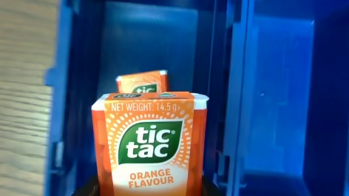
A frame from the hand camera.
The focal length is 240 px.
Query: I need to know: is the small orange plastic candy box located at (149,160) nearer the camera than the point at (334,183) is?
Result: yes
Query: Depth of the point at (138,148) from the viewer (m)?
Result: 0.079 meters.
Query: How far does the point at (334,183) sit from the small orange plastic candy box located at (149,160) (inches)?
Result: Just about 6.8 inches.
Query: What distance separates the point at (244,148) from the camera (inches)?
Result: It's about 5.1 inches away.
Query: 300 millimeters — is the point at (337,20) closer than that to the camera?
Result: yes
